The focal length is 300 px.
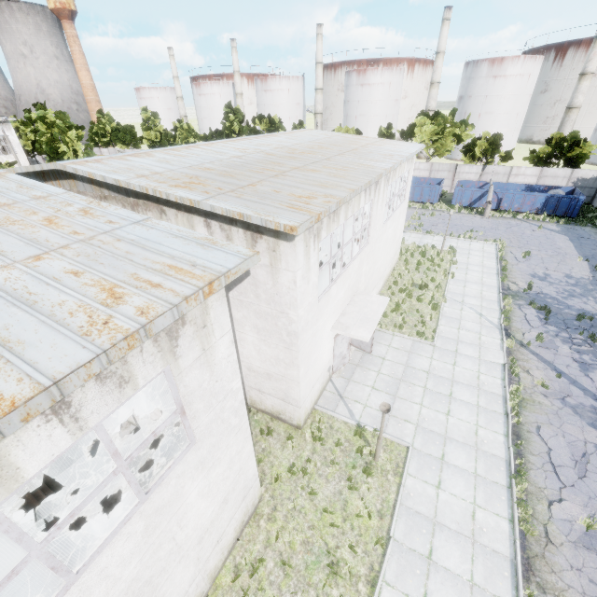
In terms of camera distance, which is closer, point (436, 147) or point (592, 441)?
point (592, 441)

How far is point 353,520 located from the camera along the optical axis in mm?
8773

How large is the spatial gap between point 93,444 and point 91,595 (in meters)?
8.09

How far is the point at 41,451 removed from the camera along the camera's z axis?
3201mm

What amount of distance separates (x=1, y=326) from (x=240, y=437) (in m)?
5.17

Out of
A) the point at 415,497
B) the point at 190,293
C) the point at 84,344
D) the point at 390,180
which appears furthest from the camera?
the point at 390,180

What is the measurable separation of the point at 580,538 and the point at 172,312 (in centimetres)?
1226

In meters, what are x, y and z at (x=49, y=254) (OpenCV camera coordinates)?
(-3.93, -0.70, 4.71)

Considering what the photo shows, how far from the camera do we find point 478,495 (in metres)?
9.23

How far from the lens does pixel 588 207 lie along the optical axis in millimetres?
32719

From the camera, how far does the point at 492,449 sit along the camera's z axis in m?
10.5

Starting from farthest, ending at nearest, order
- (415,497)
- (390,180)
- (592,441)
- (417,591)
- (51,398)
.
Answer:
(390,180), (592,441), (415,497), (417,591), (51,398)

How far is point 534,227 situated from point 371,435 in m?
29.7

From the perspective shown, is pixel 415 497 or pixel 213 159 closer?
pixel 415 497

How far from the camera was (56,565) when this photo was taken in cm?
373

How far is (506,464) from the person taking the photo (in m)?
10.0

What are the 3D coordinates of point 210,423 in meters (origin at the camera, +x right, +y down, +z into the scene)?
(-1.73, 2.47, 5.87)

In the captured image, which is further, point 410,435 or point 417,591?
point 410,435

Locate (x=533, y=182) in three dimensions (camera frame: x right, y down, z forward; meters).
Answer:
(28.51, -14.12, 36.28)

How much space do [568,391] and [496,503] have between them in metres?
6.63

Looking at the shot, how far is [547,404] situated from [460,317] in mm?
5975

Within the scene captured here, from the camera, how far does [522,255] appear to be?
23.5 metres

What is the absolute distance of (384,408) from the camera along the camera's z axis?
830cm
